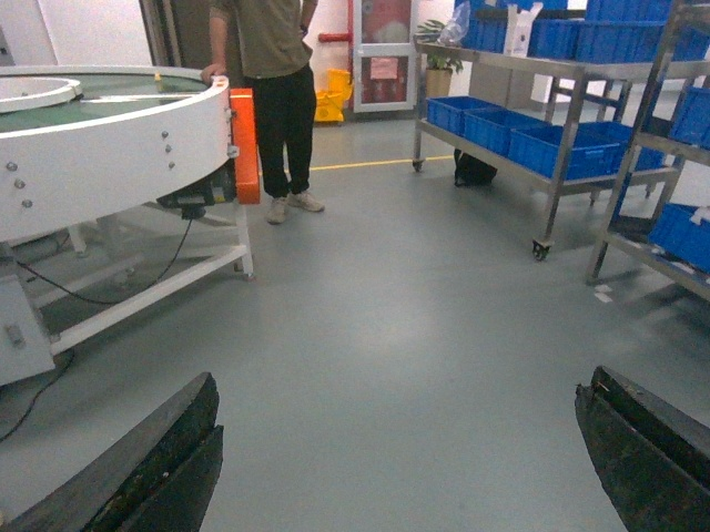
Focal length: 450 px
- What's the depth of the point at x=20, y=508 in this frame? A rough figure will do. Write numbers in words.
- one thousand one hundred three millimetres
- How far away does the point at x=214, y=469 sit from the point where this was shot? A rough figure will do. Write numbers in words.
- ninety-nine millimetres
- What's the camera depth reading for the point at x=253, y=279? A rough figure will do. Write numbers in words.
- two thousand thirty-three millimetres
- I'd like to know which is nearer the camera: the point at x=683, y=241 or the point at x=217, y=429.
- the point at x=217, y=429
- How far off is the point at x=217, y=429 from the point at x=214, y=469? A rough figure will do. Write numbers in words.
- eight millimetres
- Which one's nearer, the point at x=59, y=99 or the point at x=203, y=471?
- the point at x=203, y=471
